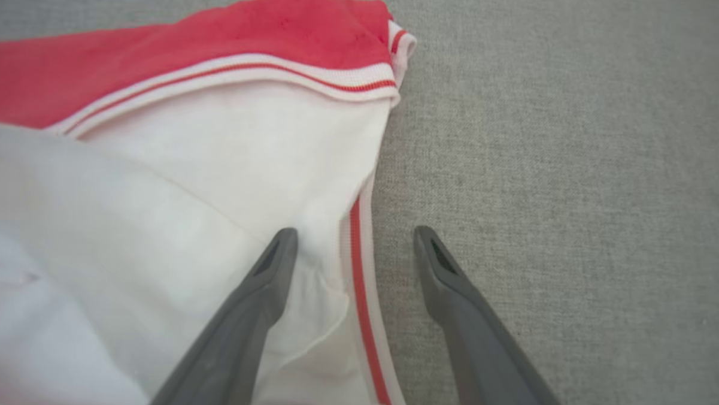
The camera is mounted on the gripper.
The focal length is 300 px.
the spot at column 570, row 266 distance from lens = 10 cm.
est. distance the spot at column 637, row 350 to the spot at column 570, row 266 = 4 cm.
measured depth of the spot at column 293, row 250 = 10 cm.
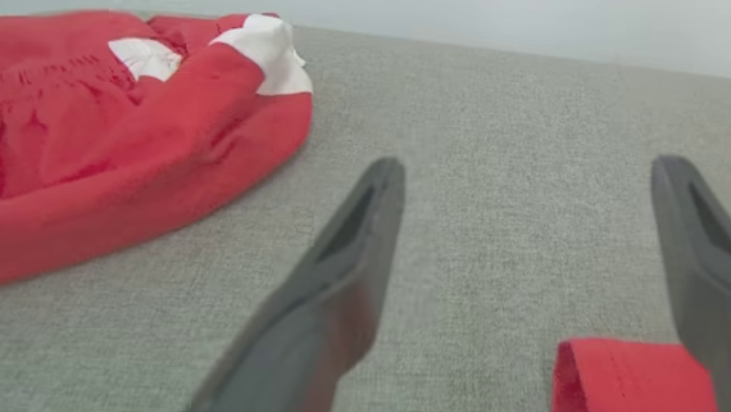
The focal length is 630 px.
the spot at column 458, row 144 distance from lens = 31 cm.
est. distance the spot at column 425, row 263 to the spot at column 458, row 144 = 8 cm.
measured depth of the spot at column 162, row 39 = 32 cm.
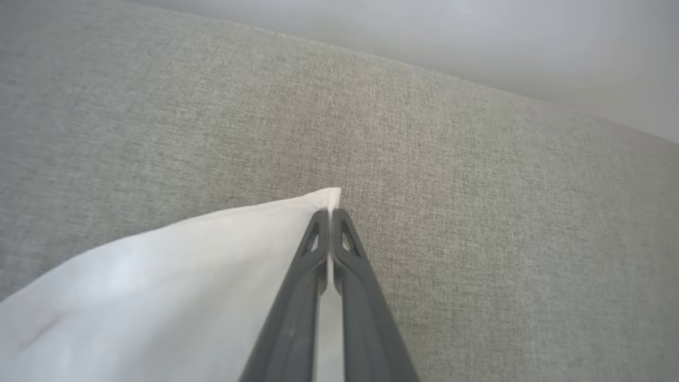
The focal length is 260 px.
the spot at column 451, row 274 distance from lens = 12 cm.
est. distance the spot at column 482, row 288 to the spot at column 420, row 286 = 3 cm.
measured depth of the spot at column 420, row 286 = 11 cm.
